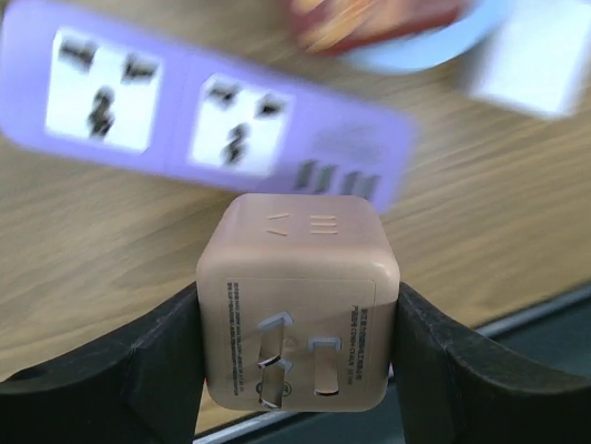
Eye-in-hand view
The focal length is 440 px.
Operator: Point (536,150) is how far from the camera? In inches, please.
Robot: 9.6
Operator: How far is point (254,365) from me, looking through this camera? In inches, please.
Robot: 5.0
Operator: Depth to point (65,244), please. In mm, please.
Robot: 214
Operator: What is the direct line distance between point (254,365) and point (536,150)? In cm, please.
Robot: 20.9
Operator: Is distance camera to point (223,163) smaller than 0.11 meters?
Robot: No
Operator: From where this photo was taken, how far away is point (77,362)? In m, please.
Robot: 0.082
